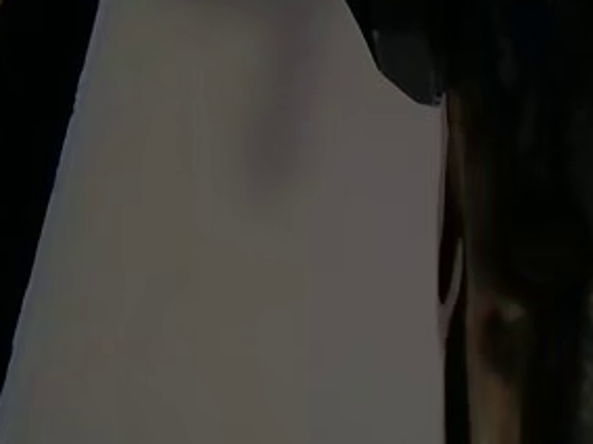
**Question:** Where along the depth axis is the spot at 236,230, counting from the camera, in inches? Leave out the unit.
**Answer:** 12.9

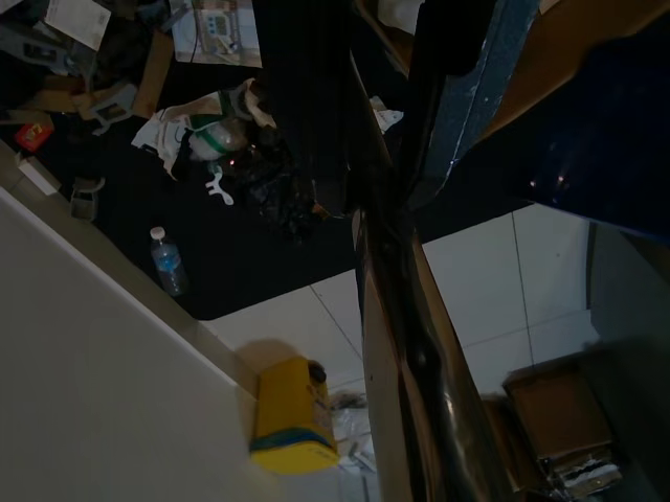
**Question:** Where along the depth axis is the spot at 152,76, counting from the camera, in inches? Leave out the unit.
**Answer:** 24.3

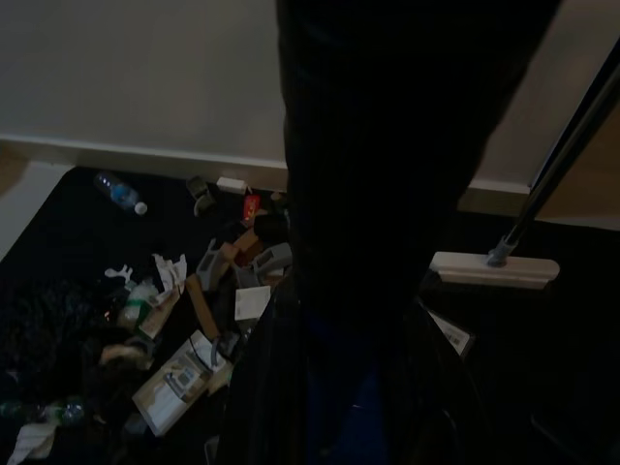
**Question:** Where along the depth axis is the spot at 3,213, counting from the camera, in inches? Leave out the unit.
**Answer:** 38.0

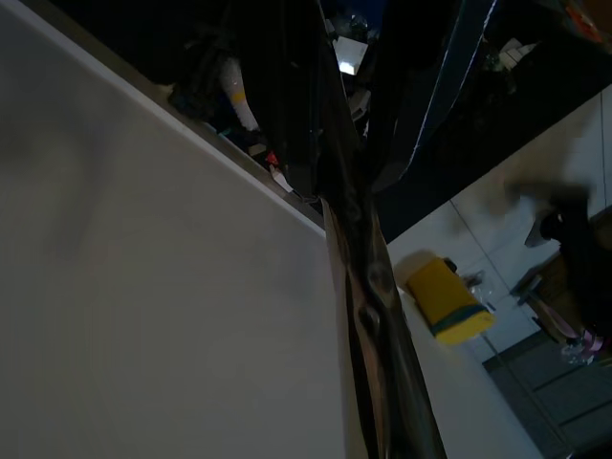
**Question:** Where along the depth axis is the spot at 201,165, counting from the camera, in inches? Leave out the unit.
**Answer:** 26.0

